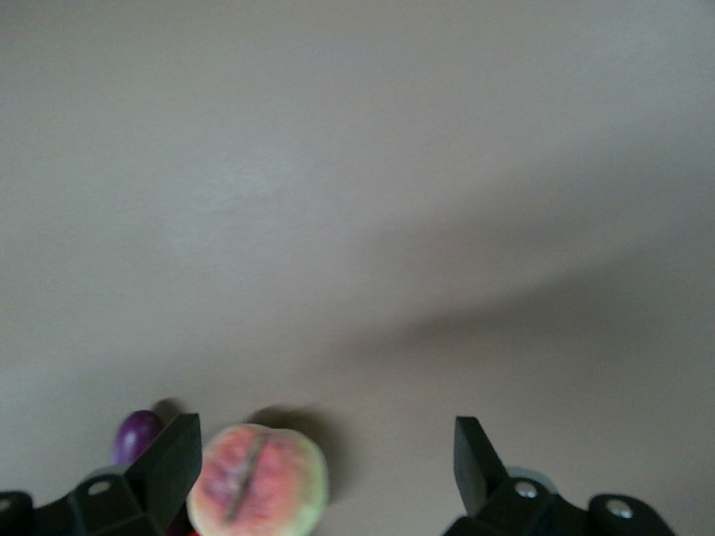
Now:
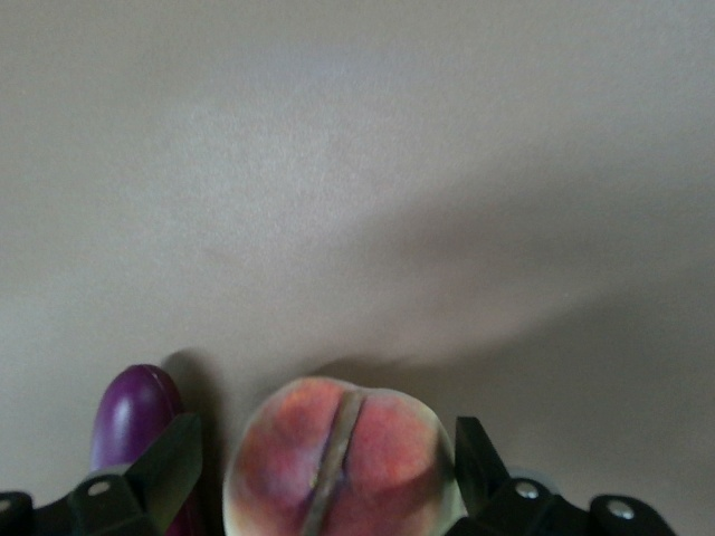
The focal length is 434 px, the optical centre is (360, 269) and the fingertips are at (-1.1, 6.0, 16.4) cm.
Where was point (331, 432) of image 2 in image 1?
[247, 460]
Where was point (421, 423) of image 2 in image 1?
[299, 458]
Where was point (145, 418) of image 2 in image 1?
[145, 441]
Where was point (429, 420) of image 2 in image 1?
[305, 456]
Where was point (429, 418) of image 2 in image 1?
[306, 454]
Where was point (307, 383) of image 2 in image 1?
[238, 430]
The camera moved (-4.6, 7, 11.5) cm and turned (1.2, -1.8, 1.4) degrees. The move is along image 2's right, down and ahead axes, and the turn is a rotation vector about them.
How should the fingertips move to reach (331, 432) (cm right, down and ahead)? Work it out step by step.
Match in image 1: (247, 460)
Lens distortion: small
Corrected for the turn = (247, 460) rotated by (-1.2, 1.8, -1.4) degrees = (265, 472)
Disparity in x = 265 − 331 = -66 px
Pixels from centre = 265 − 360 = -95 px
Depth = (focal length × move right − pixels from centre × move ahead) / disparity = (434 × (-4.6) − (-95) × 11.5) / (-66) = (-1996.4 − (-1092.5)) / (-66) = -903.9 / (-66) = 13.7 cm
Right of the camera = (x − centre x) × depth / focal length = (331 − 360) × 13.7 / 434 = -0.9 cm
Down from the camera = (y − centre y) × depth / focal length = (432 − 269) × 13.7 / 434 = 5.1 cm
Offset = (right, down, depth) − fingertips = (-0.9, 5.1, 13.7) − (-1.1, 6.0, 16.4) = (0.2, -0.9, -2.7) cm
If I closed now, would that point be between the fingertips? maybe
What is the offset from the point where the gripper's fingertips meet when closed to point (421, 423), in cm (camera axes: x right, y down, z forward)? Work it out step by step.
Match in image 1: (299, 458)
Lens distortion: small
Corrected for the turn = (299, 458) rotated by (-1.2, 1.8, -1.4) degrees = (317, 469)
Disparity in x = 317 − 421 = -104 px
Pixels from centre = 317 − 360 = -43 px
Depth = (focal length × move right − pixels from centre × move ahead) / disparity = (434 × (-4.6) − (-43) × 11.5) / (-104) = (-1996.4 − (-494.5)) / (-104) = -1501.9 / (-104) = 14.4 cm
Right of the camera = (x − centre x) × depth / focal length = (421 − 360) × 14.4 / 434 = 2.0 cm
Down from the camera = (y − centre y) × depth / focal length = (423 − 269) × 14.4 / 434 = 5.1 cm
Offset = (right, down, depth) − fingertips = (2.0, 5.1, 14.4) − (-1.1, 6.0, 16.4) = (3.1, -0.9, -2.0) cm
If I closed now, would that point be between the fingertips? maybe
